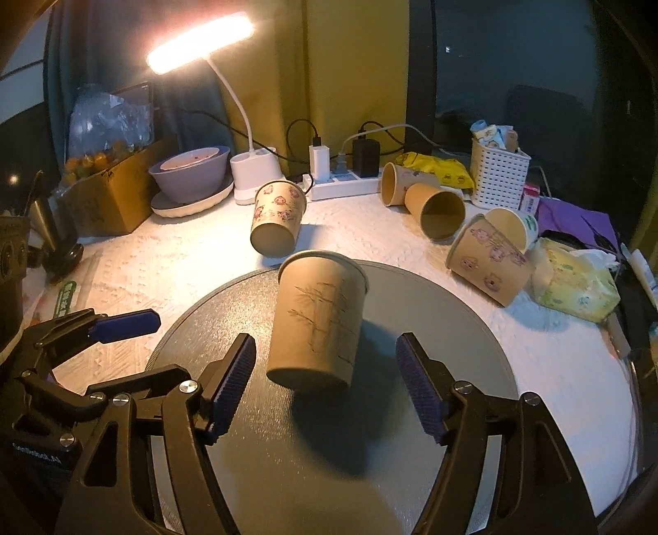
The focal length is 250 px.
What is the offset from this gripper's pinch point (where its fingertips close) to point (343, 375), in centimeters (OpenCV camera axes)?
(0.9, 2.4, 0.6)

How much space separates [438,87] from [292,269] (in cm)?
50.5

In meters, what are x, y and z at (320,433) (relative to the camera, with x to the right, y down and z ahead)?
(-0.004, 0.109, 0.143)

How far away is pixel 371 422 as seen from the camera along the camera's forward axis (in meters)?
0.15

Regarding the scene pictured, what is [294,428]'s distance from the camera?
0.15 m

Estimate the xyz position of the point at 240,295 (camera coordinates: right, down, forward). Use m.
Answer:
(-0.087, 0.027, 0.251)

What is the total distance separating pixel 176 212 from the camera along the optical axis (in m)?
0.38

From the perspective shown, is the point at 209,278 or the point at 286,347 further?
the point at 209,278

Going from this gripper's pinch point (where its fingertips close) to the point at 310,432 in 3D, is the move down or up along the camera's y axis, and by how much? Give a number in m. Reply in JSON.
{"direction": "down", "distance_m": 0.073}

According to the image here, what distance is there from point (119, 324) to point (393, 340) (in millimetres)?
216

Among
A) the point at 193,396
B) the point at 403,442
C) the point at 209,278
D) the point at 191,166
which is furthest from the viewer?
the point at 191,166

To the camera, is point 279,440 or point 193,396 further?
point 279,440

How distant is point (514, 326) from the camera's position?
195 mm

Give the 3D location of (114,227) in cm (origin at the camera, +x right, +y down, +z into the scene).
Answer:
(-39.9, -8.0, 35.1)

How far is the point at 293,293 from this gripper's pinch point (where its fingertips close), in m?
0.04

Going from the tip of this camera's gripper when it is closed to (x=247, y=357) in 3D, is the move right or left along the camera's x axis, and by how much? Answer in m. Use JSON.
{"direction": "left", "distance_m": 0.036}

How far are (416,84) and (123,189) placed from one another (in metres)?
0.58

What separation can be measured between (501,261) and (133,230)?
56.3 cm

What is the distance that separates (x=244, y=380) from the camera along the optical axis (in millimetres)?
98

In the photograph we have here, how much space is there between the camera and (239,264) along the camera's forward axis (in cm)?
29.6

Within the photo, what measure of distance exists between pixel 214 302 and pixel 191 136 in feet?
1.44

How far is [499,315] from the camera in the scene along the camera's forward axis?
0.683ft

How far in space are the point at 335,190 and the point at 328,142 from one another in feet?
0.34

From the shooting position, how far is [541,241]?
9.15 inches

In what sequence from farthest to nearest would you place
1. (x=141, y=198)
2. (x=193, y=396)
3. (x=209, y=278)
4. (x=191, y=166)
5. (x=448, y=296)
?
(x=141, y=198) > (x=191, y=166) > (x=209, y=278) > (x=448, y=296) > (x=193, y=396)

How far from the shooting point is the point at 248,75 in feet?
1.08
